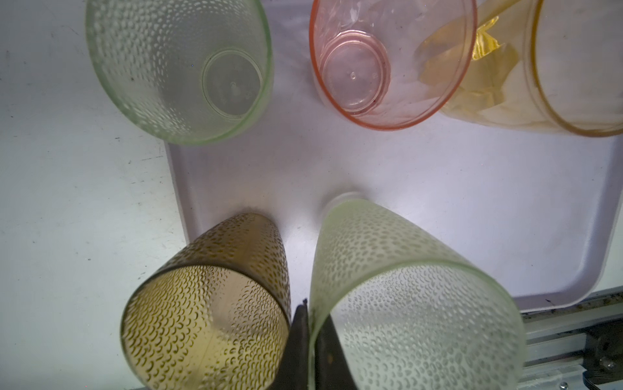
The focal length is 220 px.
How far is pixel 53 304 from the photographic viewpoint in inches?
7.89

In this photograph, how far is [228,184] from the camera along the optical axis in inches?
7.15

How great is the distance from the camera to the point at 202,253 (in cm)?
10.2

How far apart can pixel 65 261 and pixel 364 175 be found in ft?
0.89

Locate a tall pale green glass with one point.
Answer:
[404, 303]

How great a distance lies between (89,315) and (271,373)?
20.4 cm

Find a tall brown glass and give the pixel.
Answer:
(209, 303)

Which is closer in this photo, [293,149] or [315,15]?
[315,15]

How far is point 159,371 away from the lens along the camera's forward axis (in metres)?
0.11

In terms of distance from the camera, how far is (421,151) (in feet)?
0.60

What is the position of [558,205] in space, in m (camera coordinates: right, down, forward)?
(0.229, 0.013, 0.202)

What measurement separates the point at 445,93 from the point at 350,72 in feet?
0.27

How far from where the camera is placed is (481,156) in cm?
18.7

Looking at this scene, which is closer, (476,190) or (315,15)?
(315,15)

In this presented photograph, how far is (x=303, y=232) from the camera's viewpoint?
0.20 m

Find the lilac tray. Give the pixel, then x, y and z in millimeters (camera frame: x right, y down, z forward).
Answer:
(438, 202), at (114, 10, 195)

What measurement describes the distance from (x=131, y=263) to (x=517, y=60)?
288mm

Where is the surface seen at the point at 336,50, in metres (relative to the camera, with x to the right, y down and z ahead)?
(0.019, -0.096, 0.161)

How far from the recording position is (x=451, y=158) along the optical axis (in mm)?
187

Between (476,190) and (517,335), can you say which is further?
(476,190)
